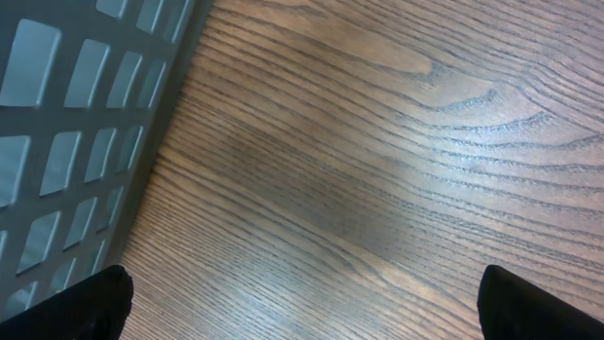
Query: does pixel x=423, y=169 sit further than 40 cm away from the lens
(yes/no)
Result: no
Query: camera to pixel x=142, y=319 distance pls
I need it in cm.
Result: approximately 24.4 cm
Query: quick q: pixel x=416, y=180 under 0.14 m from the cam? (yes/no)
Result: no
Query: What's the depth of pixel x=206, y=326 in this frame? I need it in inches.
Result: approximately 9.2 in
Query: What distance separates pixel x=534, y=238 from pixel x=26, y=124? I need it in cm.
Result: approximately 25.3 cm
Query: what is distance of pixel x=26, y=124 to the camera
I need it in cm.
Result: approximately 10.1 cm
